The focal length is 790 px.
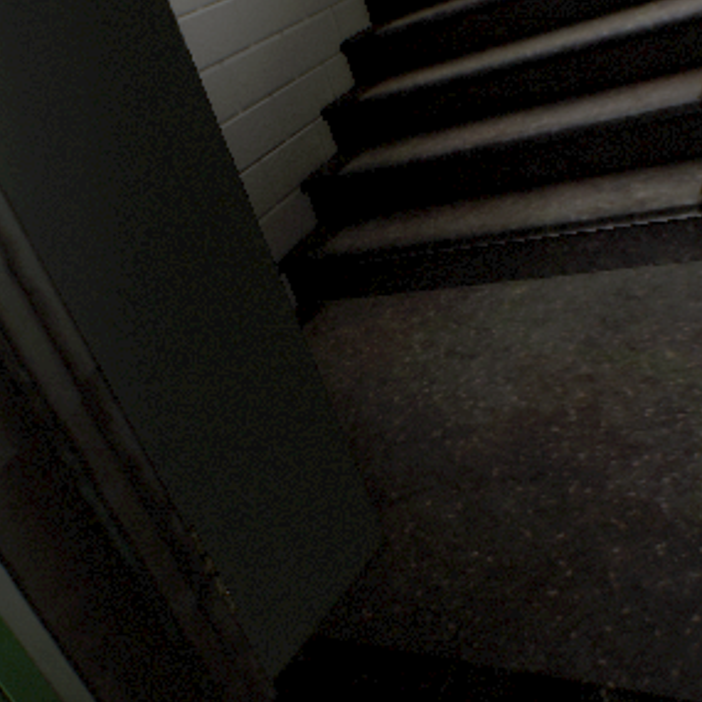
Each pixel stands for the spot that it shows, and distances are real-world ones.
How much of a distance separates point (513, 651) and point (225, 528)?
0.49 metres

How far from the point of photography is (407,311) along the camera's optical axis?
2453mm

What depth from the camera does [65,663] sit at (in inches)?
38.3

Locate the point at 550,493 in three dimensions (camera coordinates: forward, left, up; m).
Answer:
(1.52, -0.38, -0.27)

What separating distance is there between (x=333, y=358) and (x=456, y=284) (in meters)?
0.47

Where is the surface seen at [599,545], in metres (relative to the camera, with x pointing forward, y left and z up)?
(1.37, -0.42, -0.33)

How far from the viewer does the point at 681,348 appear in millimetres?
1801

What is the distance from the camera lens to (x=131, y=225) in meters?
1.08

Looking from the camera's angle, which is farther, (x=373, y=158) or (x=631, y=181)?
(x=373, y=158)

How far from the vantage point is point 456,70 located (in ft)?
9.09

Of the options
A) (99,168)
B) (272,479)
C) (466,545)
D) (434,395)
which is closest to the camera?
(99,168)

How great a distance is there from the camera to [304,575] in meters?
1.37

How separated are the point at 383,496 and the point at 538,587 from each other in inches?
17.2

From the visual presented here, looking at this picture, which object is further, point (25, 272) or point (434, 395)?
point (434, 395)

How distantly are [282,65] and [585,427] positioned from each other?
1.81 metres

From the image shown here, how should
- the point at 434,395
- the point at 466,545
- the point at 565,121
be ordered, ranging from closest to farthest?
the point at 466,545
the point at 434,395
the point at 565,121

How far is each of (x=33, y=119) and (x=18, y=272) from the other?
0.19m

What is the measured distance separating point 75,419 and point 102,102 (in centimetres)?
42

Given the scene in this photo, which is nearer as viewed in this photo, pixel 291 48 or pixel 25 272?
pixel 25 272

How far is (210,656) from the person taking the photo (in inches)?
44.6

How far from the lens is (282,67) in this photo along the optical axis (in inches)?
111

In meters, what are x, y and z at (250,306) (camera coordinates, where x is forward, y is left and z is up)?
(1.25, 0.16, 0.07)

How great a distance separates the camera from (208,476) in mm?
1196
